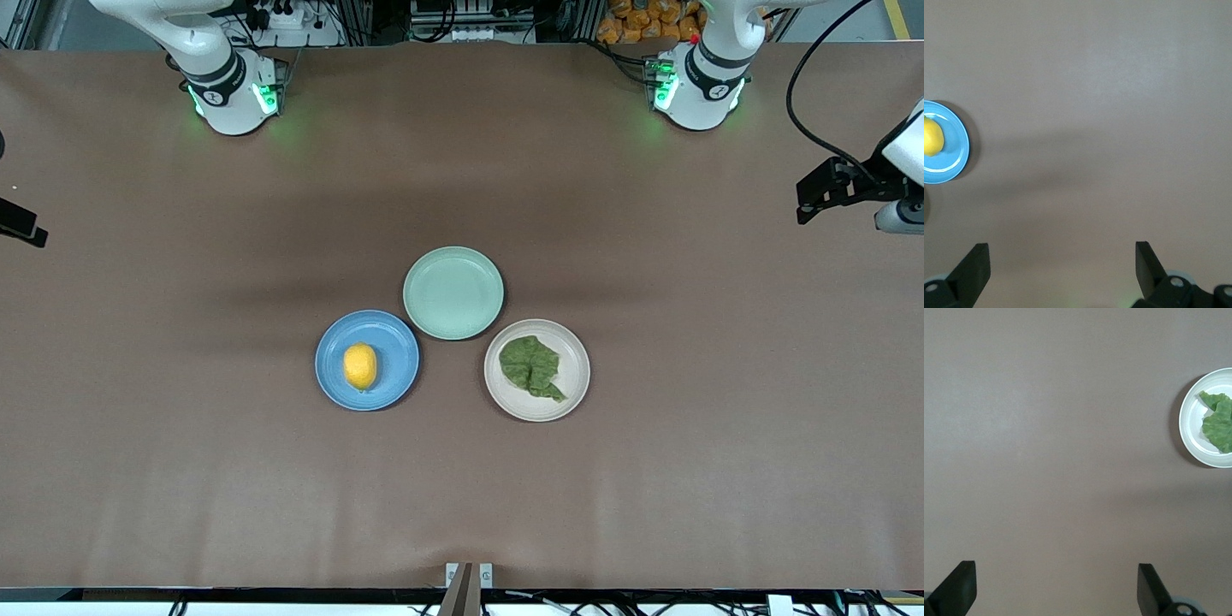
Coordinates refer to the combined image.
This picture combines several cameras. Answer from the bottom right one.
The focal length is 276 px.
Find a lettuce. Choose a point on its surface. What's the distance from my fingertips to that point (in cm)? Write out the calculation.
Where the fingertips would meet: at (1057, 576), depth ≈ 16.4 cm
Lettuce: at (1229, 421), depth ≈ 55.5 cm
Forward = object depth − fingertip depth = 55.5 − 16.4 = 39.1 cm
Right of the fingertips ≈ 32.5 cm
Down from the fingertips ≈ -16.6 cm
Total distance = √(forward² + right² + down²) = √(39.1² + 32.5² + (-16.6)²) = 53.5 cm
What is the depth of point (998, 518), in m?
0.606
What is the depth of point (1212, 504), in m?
0.600
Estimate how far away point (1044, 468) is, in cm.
59.0
